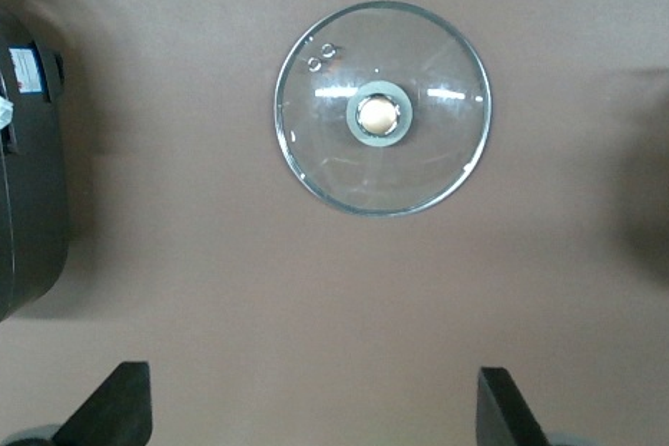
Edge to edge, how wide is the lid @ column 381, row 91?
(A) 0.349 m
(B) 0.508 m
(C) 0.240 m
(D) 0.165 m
C
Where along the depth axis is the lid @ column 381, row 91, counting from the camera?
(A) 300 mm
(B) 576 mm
B
